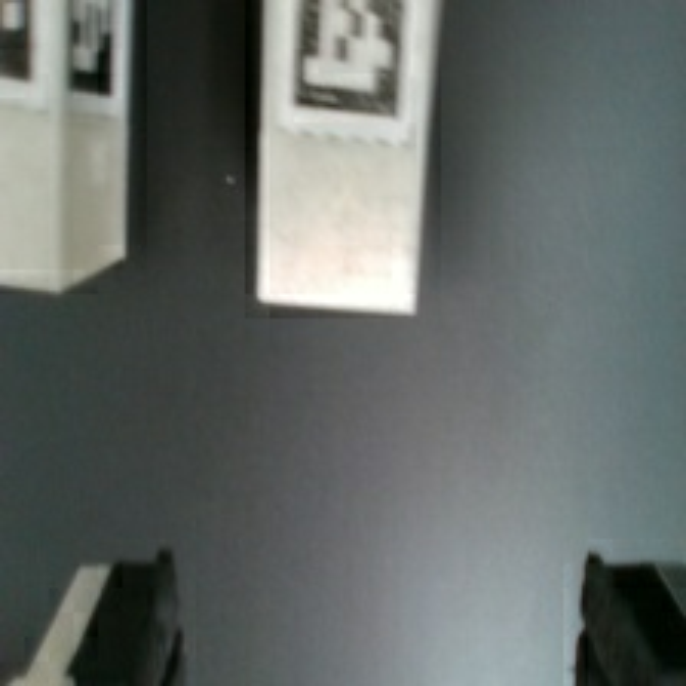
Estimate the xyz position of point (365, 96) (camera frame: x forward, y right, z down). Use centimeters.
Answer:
(8.7, 0.3, -2.4)

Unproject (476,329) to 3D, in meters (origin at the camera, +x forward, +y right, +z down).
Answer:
(0.125, 0.033, -0.001)

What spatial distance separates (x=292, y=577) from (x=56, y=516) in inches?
2.43

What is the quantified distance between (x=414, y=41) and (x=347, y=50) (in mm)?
12

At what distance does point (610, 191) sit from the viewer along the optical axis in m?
0.12

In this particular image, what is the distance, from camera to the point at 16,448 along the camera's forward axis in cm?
12.3

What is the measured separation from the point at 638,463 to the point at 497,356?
44 millimetres

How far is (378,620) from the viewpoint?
134mm

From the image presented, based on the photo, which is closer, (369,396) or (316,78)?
(316,78)

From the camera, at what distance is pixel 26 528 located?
0.13 metres

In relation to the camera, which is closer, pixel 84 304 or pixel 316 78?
pixel 316 78

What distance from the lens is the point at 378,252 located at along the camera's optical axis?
90mm

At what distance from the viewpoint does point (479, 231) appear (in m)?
0.12

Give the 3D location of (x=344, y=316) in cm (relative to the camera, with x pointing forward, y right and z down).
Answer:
(12.3, -0.1, -0.3)

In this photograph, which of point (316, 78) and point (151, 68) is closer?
point (316, 78)

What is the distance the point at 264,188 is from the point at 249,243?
0.03m

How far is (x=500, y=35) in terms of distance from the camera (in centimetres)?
11.6

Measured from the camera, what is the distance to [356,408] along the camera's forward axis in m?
0.13

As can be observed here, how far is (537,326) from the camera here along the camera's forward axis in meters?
0.13

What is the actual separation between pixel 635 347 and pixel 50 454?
15.2cm

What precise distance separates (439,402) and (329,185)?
54 mm
